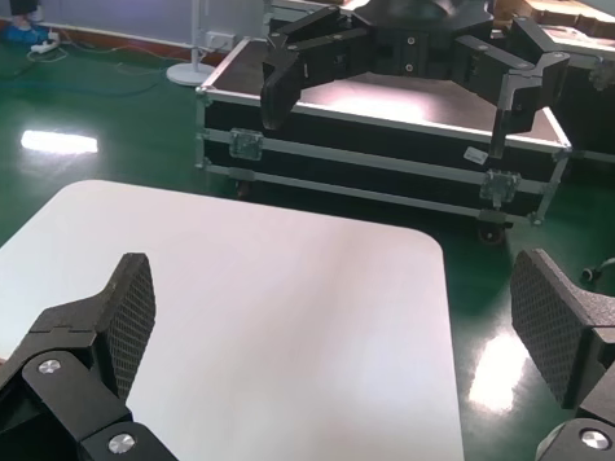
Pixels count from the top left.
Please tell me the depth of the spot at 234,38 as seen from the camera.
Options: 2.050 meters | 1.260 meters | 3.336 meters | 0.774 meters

3.336 meters

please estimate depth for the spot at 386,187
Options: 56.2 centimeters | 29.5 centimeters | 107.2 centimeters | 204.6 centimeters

204.6 centimeters

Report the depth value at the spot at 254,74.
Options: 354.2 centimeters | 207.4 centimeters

207.4 centimeters

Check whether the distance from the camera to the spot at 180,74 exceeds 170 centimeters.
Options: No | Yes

Yes

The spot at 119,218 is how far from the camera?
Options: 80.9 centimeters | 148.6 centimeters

80.9 centimeters

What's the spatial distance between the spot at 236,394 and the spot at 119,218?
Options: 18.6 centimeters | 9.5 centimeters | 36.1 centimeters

36.1 centimeters

